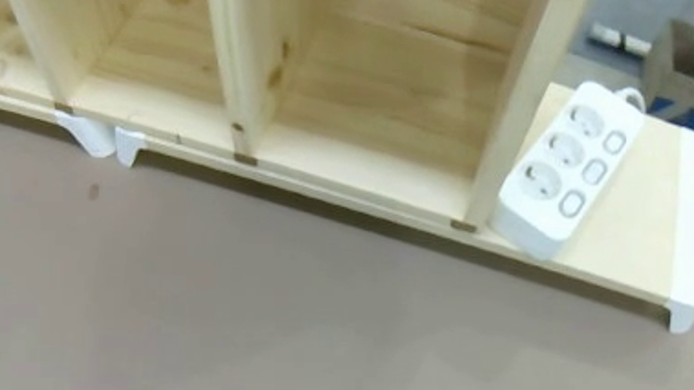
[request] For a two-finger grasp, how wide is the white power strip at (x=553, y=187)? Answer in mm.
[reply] Around 70 mm across.
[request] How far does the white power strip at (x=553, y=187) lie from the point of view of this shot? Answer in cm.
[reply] 54.3 cm from the camera.
